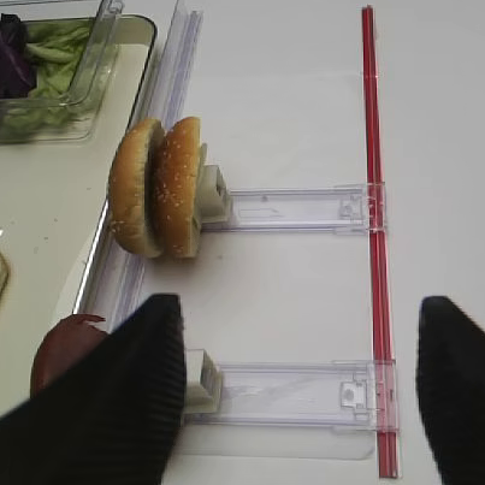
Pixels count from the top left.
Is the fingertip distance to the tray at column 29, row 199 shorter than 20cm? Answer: No
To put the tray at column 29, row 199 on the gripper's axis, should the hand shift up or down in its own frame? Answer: Down
